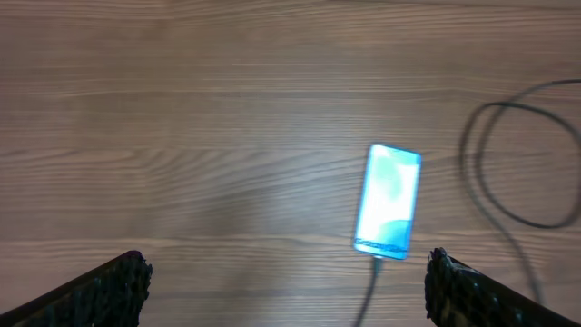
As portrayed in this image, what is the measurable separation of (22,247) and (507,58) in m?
0.779

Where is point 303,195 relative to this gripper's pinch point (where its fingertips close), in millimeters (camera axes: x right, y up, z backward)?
(19, -12, -329)

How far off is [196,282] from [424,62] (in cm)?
47.9

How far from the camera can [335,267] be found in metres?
0.410

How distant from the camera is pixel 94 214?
0.400 metres

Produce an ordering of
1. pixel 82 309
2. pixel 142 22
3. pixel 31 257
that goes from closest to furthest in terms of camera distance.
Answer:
pixel 82 309, pixel 31 257, pixel 142 22

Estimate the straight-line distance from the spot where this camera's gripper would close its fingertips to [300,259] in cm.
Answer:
32.9

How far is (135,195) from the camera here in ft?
1.340

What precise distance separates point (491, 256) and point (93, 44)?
0.674 m

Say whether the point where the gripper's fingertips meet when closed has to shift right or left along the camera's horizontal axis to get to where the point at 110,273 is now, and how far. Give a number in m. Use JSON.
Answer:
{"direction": "left", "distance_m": 0.048}

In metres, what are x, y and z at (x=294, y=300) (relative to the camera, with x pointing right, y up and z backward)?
(0.004, -0.185, -0.399)

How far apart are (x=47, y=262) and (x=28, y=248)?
32mm

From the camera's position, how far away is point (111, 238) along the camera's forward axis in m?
0.396

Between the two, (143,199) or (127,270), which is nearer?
(127,270)

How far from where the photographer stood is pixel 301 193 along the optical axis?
0.425 meters

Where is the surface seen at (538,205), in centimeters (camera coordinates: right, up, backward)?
(37.8, -6.4, -44.6)

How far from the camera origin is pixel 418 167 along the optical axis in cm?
44.2

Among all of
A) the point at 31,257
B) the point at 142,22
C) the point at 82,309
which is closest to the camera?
the point at 82,309

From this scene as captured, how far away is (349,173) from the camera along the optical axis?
17.11 inches

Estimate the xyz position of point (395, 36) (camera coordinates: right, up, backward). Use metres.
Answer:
(0.170, 0.208, -0.481)

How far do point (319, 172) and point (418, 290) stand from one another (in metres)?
0.217

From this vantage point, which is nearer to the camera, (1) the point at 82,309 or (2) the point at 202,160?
(1) the point at 82,309

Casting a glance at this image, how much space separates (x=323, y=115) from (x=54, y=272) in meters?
0.425

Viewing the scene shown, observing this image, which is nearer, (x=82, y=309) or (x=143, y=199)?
(x=82, y=309)

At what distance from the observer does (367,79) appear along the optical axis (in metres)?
0.464

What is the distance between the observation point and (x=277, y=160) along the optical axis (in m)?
0.431

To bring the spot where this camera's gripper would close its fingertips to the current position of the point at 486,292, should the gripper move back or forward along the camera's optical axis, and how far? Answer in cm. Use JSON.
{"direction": "back", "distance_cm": 2.6}
